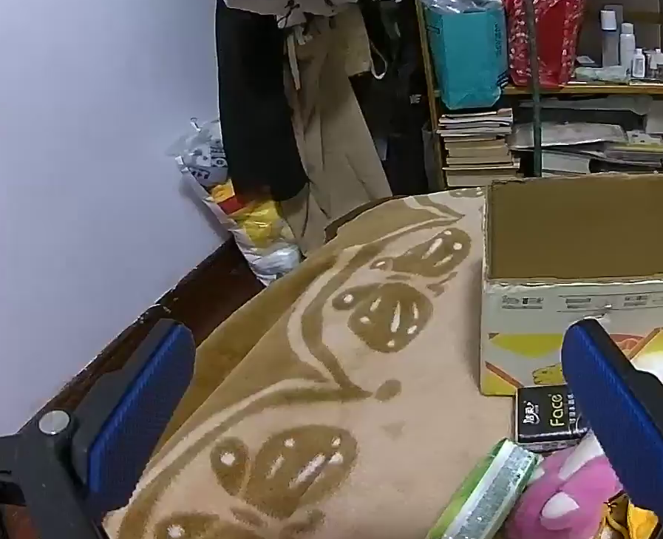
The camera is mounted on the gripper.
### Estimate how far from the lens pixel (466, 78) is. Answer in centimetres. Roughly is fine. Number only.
98

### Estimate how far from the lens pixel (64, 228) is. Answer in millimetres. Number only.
924

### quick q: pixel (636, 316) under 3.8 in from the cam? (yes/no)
No.

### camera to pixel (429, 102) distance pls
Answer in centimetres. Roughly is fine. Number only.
110

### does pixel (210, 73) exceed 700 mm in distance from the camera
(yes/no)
Yes.

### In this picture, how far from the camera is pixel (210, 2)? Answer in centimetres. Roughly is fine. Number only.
111

